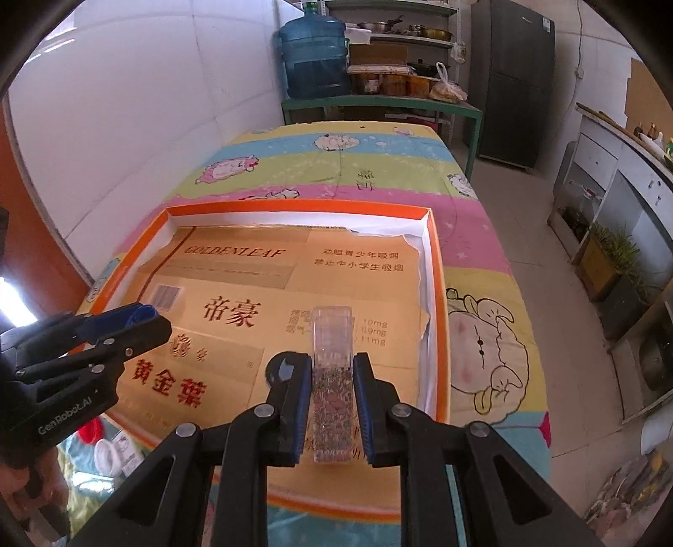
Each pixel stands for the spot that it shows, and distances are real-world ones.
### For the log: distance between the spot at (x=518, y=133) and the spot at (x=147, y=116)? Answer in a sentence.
The spot at (x=518, y=133) and the spot at (x=147, y=116) are 221.2 centimetres apart.

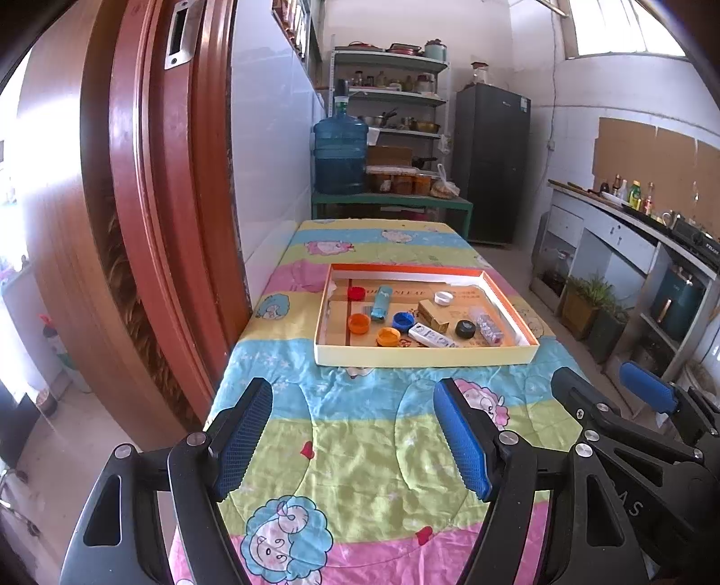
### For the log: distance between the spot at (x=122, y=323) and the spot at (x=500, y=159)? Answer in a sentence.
The spot at (x=122, y=323) and the spot at (x=500, y=159) are 255.5 centimetres apart.

